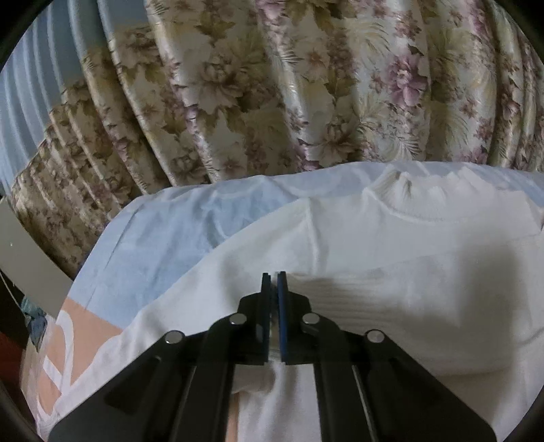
* **nearer the camera, pixel <167, 242> or pixel <312, 382>:** Pixel <312, 382>
* **depth gap pixel <228, 54> vs pixel <135, 266>:** 12 centimetres
* **farther from viewpoint pixel <382, 279> vs pixel <208, 264>:** Pixel <208, 264>
* **pixel <451, 214> depth (from camera):** 16 centimetres
